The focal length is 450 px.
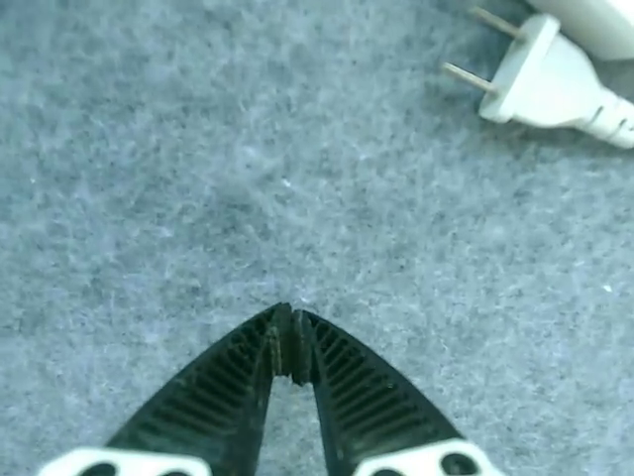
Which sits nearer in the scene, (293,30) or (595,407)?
(293,30)

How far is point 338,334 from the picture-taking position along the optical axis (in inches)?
4.32

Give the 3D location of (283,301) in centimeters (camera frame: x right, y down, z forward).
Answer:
(-1.3, 1.8, 12.7)

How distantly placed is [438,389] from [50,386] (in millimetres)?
117

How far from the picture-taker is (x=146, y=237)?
12.2 centimetres

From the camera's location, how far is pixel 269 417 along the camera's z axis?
136 mm

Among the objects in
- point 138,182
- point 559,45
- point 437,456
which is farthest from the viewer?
point 138,182

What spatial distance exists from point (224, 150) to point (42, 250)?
0.059m

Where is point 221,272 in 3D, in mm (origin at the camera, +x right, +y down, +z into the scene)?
(-30, 9, 125)

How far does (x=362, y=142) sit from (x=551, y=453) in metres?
0.113

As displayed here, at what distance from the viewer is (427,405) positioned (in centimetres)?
8.8

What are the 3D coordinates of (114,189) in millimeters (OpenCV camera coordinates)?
(-57, -13, 119)

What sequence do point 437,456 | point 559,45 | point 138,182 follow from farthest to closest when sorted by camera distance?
1. point 138,182
2. point 559,45
3. point 437,456

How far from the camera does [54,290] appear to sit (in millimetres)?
127

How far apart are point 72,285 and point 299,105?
0.265 feet

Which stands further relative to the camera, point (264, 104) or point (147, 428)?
point (264, 104)

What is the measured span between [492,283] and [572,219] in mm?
27

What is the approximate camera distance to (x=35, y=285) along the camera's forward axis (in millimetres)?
126

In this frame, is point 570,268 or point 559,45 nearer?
point 559,45

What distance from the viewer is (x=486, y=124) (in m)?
0.114

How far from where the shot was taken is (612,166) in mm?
117

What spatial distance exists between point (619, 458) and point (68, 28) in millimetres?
199

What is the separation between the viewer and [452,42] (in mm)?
109
